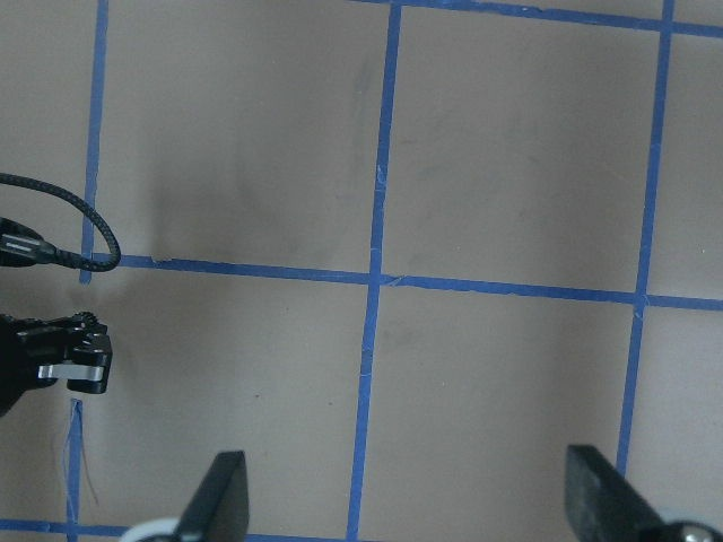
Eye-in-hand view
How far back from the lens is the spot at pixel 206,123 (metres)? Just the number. 0.443
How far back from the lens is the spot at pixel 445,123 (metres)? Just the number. 0.451
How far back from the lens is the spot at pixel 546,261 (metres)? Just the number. 0.462
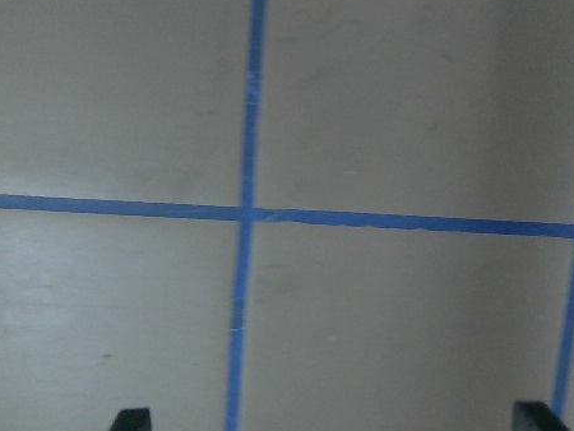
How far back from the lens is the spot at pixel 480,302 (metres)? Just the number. 0.424
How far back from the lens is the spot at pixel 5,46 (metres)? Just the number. 0.388
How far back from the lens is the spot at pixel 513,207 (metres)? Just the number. 0.413
